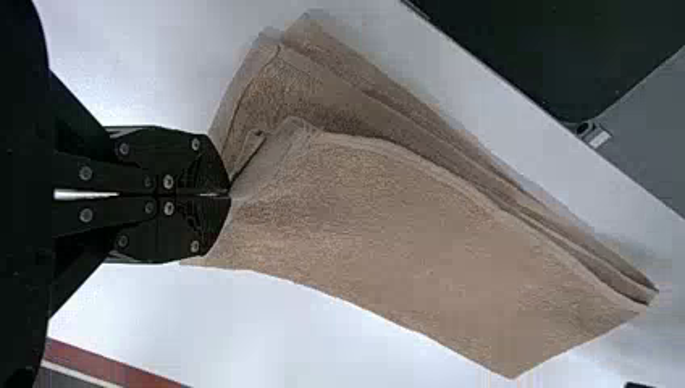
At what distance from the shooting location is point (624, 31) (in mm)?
621

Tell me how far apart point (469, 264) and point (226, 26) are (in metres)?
0.265

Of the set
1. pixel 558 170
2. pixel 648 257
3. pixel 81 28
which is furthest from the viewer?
pixel 648 257

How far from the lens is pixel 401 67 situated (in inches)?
9.20

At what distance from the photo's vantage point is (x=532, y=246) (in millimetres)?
296

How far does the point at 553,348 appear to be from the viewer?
36.6 cm

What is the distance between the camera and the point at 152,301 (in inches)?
16.03

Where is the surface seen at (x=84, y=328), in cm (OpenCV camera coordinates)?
(-34.4, 17.8, 45.4)

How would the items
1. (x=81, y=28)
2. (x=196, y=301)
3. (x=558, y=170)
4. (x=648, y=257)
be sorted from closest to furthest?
(x=81, y=28)
(x=558, y=170)
(x=648, y=257)
(x=196, y=301)

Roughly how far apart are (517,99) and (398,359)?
1.109 ft

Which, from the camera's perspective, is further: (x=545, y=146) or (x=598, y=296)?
(x=598, y=296)

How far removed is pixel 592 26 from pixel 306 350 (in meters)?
0.719

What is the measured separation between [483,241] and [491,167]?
0.064m

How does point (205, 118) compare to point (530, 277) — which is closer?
point (205, 118)

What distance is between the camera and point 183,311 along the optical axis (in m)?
0.412

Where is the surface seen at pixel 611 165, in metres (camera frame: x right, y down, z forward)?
(0.201, -0.020, 0.265)

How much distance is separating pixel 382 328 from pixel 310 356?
111mm

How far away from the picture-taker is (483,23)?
2.079ft

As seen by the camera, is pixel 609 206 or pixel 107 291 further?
pixel 107 291

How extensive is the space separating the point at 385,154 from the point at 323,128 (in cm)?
5.0

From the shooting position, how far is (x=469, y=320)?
353 mm

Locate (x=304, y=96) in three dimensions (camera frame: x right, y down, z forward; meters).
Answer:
(-0.031, -0.070, 0.253)

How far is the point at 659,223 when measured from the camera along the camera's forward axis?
0.955 ft
